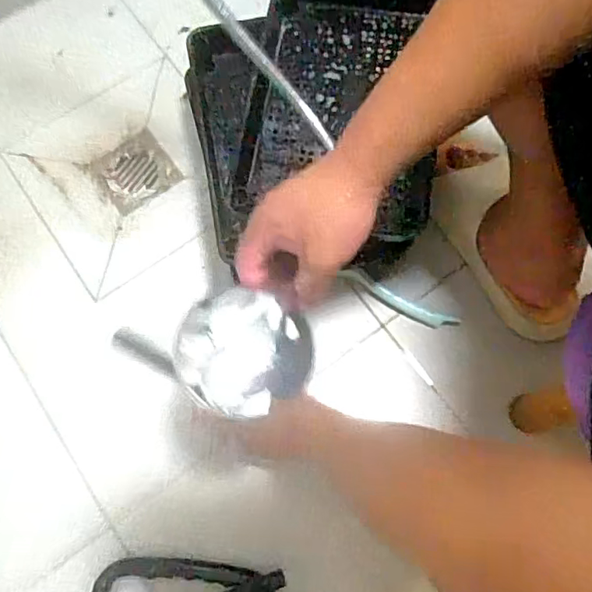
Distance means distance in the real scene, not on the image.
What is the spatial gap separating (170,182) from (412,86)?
18.49 inches

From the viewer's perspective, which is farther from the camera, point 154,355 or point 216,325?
point 154,355

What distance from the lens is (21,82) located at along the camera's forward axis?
0.807 m

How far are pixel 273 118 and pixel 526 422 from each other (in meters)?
0.471

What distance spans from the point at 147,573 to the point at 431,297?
46.5 cm

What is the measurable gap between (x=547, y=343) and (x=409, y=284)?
18.1cm

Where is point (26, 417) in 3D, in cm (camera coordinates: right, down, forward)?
(-32.5, 14.7, 64.1)

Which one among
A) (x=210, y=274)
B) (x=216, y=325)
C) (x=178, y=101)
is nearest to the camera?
(x=216, y=325)

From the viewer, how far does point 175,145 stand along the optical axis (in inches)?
30.11

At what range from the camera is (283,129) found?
24.99 inches

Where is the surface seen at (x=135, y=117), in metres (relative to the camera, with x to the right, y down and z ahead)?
(-0.234, -0.261, 0.774)

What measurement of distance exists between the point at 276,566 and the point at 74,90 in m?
0.716

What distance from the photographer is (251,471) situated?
62.0 cm

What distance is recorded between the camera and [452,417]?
648 mm

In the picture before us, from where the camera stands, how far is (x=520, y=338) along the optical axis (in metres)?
0.659

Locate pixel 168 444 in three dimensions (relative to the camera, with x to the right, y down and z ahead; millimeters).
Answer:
(-151, 176, 632)

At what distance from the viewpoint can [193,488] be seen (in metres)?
0.619

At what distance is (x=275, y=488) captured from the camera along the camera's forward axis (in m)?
0.610

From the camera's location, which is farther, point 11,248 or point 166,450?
point 11,248

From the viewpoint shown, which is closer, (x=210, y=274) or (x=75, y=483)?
(x=75, y=483)

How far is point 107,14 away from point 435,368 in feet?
2.415

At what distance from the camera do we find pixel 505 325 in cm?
66.7

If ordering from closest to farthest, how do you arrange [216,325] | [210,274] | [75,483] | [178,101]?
[216,325], [75,483], [210,274], [178,101]
